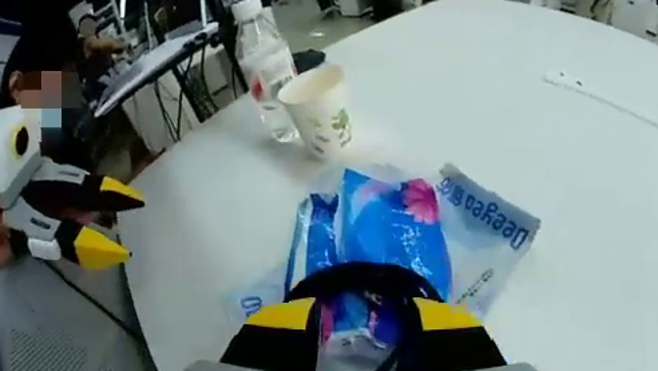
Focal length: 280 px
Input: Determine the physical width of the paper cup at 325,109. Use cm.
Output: That'd be about 5.5 cm.
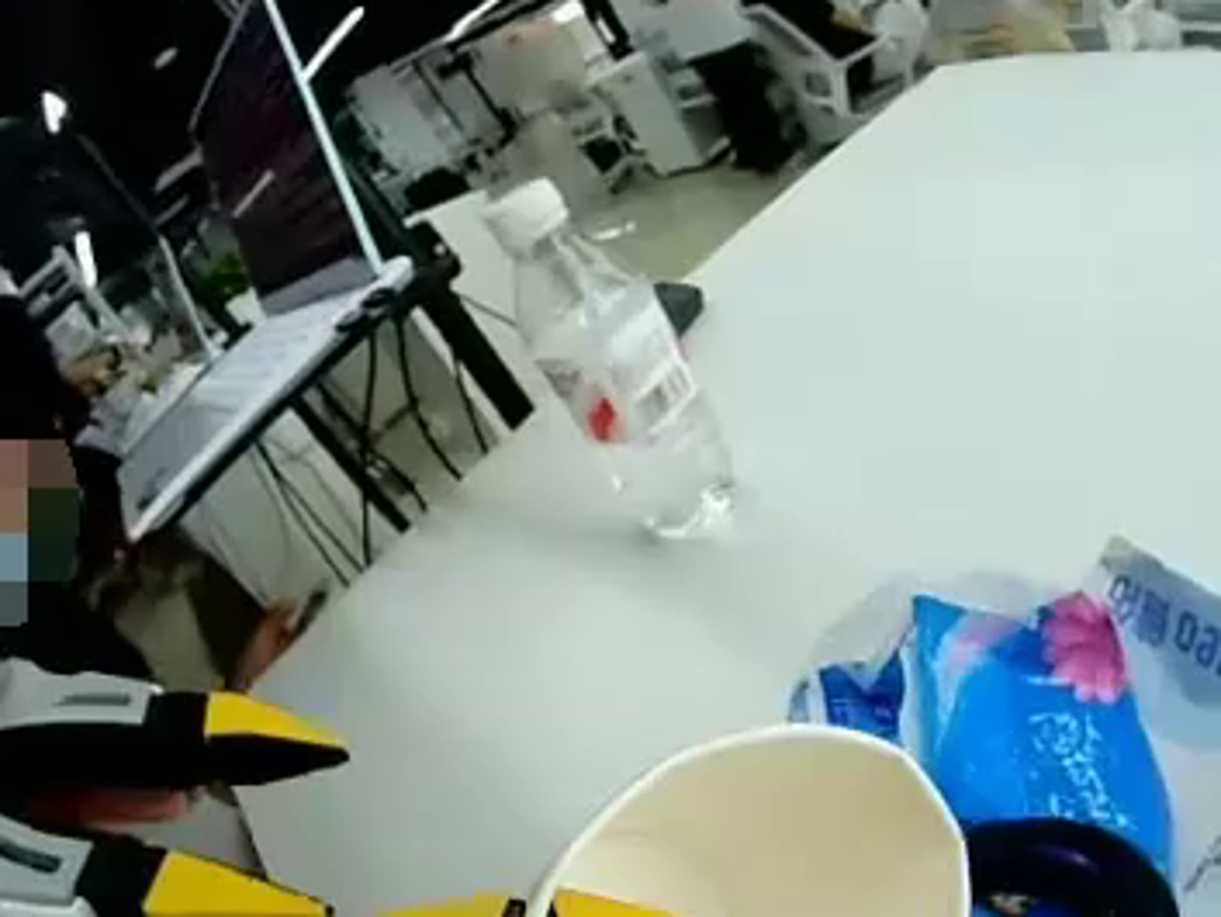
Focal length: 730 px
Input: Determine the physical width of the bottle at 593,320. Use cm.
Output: That'd be about 5.7 cm.
